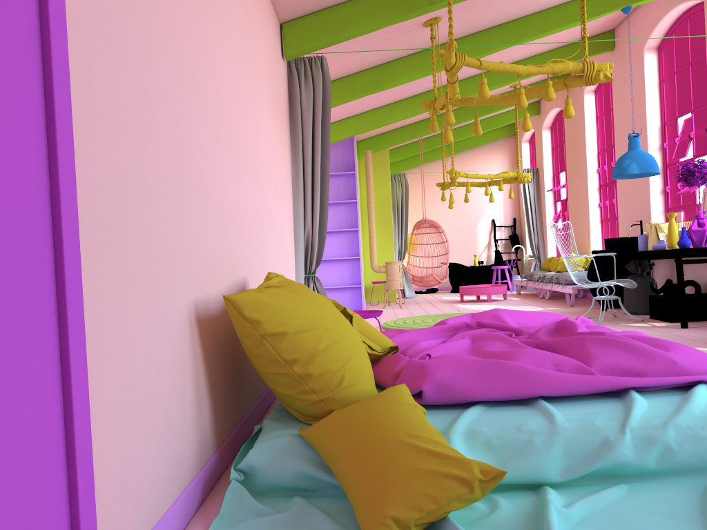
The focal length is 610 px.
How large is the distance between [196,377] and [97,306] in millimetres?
849

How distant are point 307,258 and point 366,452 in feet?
12.1

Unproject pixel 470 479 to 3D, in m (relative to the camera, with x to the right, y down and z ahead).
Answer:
(0.35, 0.62, 1.84)

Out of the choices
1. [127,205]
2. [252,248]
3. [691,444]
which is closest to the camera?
[127,205]

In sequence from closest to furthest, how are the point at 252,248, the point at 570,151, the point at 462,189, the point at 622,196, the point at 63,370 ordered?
the point at 63,370 → the point at 252,248 → the point at 622,196 → the point at 570,151 → the point at 462,189

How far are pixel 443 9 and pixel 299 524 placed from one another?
5502 millimetres

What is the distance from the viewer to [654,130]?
8266 millimetres

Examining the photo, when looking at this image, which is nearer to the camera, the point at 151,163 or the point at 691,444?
the point at 151,163

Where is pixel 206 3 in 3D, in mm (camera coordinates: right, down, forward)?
(-659, -1203, 2738)

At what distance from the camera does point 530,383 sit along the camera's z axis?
251cm

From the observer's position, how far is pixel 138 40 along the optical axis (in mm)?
1876

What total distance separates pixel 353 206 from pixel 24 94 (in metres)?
9.14

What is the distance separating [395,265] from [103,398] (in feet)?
30.7

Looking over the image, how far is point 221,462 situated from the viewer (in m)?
2.54

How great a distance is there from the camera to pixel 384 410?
214cm

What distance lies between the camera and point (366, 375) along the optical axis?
2.50 m

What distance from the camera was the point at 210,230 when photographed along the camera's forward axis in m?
2.61

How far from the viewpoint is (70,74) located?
56.0 inches

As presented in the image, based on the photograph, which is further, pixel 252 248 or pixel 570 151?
pixel 570 151

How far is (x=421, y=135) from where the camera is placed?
444 inches

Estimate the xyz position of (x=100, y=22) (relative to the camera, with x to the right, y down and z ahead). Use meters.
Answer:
(-0.66, -0.66, 1.61)

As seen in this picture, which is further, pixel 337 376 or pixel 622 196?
pixel 622 196

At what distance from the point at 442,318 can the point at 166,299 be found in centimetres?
636
